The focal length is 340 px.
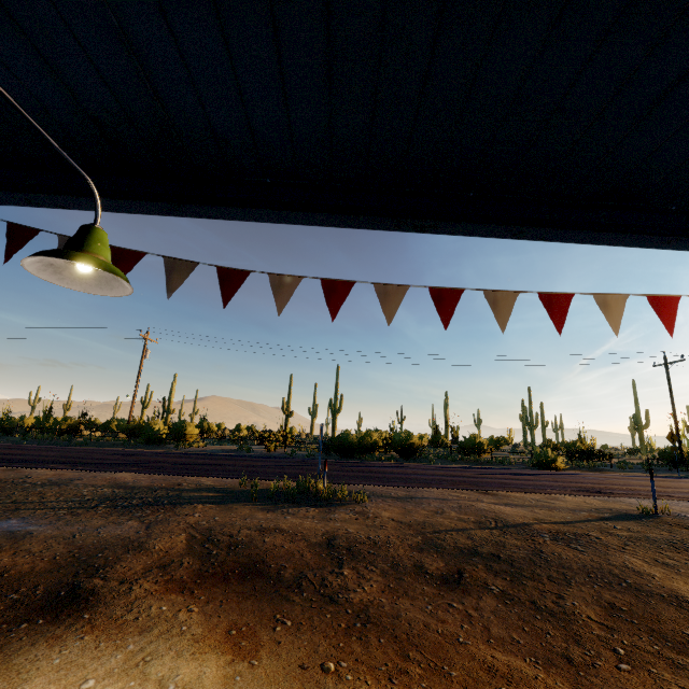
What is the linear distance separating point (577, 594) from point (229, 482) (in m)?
8.55

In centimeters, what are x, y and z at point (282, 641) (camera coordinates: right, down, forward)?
(-55, 263, 306)

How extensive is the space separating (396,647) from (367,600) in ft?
2.57

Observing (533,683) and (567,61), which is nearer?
(567,61)

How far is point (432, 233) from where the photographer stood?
3.61 meters

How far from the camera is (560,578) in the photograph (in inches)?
184

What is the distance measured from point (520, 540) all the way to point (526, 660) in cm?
341

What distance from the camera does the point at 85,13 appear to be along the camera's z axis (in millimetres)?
2104

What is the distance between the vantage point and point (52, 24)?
7.13ft

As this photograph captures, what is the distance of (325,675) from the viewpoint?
106 inches

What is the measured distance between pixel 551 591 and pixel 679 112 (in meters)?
5.11

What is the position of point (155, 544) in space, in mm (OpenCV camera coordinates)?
(-2746, 2903, 5008)

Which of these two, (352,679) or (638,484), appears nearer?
(352,679)

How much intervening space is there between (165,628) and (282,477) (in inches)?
324

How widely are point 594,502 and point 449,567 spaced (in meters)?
7.76

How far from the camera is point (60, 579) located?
154 inches

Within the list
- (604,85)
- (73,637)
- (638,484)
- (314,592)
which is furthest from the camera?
(638,484)

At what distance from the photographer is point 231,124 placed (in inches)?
111

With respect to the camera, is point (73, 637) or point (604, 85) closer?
point (604, 85)

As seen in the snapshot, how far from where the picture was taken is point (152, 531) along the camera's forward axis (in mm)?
5582

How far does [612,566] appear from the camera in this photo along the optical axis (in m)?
5.11

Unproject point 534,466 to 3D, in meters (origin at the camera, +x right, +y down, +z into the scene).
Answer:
(11.05, 7.10, 20.03)

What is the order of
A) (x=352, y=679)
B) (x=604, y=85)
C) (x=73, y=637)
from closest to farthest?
(x=604, y=85), (x=352, y=679), (x=73, y=637)
